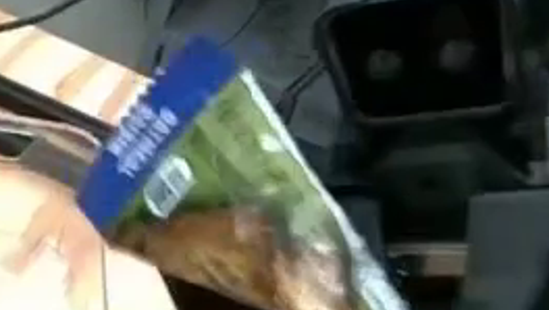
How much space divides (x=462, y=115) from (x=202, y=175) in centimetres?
10.5

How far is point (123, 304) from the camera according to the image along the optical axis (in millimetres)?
504

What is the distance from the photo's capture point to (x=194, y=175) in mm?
113

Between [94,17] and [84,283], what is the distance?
1.88 meters

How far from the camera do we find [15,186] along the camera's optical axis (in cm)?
55.0

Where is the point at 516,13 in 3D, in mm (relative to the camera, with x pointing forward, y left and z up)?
(170, -58, 33)

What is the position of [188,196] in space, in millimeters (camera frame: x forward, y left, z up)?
(114, 15, -7)

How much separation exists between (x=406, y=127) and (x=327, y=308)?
3.77 inches

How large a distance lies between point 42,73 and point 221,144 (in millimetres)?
606

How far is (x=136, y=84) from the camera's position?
0.71 metres

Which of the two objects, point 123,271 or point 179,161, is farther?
point 123,271

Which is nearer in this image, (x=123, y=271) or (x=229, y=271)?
(x=229, y=271)

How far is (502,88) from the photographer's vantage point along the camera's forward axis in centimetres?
18.6

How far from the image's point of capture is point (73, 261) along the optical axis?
515 millimetres

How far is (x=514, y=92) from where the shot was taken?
0.19 meters

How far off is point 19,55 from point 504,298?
62.1 centimetres

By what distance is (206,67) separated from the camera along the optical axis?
112mm

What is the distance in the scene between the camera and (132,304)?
1.663 feet

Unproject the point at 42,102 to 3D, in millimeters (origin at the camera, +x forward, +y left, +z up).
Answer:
(622, 217, 48)

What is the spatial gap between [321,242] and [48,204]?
1.566 ft
